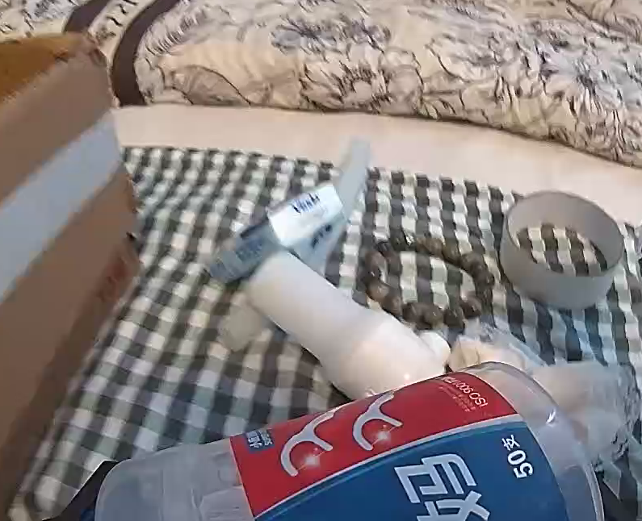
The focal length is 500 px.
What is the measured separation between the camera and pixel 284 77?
45.5 cm

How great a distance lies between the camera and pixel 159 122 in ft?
1.535

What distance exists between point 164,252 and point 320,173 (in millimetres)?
132

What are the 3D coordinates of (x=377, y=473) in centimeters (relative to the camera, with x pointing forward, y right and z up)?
(7.3, 0.9, -3.4)

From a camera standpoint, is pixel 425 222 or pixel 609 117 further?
pixel 609 117

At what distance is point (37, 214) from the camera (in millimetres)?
180

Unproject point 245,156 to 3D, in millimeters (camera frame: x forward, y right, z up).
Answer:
(392, -60, 85)

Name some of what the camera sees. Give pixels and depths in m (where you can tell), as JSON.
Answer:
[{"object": "checked cloth", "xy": [170, 371], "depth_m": 0.241}, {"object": "bead bracelet", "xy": [430, 282]}, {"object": "tape ring", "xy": [564, 258]}, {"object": "small Vinda pack", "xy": [300, 218], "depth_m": 0.249}]

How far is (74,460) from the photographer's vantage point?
0.637ft

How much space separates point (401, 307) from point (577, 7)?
1.828ft

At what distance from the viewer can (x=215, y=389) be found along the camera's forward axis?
23.4 cm

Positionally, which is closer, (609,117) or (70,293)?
(70,293)

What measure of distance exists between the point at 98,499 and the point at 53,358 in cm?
14.7

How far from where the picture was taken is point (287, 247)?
243 mm

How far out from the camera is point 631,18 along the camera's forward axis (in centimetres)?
50.1

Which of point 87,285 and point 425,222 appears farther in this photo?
point 425,222

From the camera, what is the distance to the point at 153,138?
0.441m
